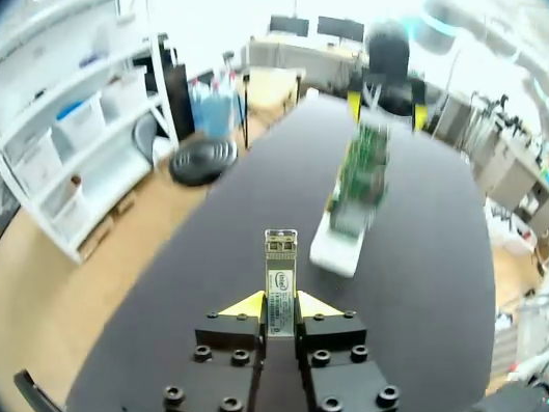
What's the depth of the module @ (279, 270) in this frame? Round it.

4 inches

What's the depth of the bench @ (427, 270) in this frame? Round it.

13 inches

What's the depth of the surface at (354, 327) in this frame? Round it.

3 inches

What's the depth of the stand @ (338, 254) in this frame? Round it.

13 inches

What's the depth of the surface at (338, 162) in this frame? Round it.

20 inches

What's the depth of the surface at (161, 251) in this frame? Round it.

13 inches

How far do you reckon the bench @ (427, 270) is from the surface at (354, 327)? Round it.

14 inches

